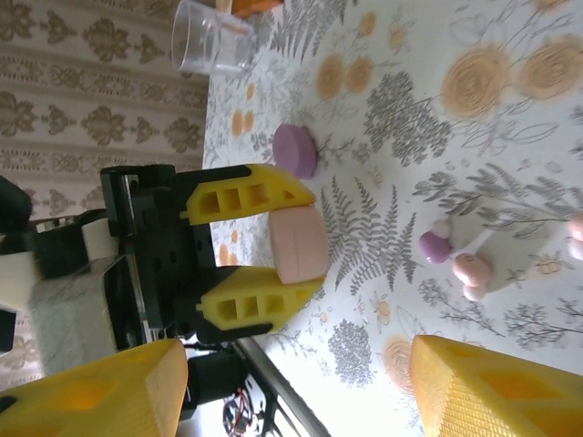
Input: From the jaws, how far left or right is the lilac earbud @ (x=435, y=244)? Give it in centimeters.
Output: right by 8.8
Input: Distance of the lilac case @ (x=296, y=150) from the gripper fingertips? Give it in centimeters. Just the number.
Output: 25.7
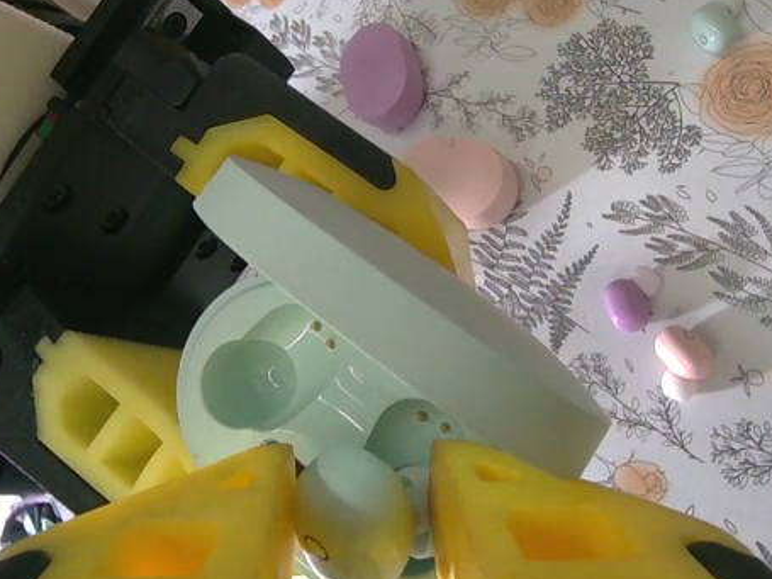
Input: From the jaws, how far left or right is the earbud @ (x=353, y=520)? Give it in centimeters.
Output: left by 0.2
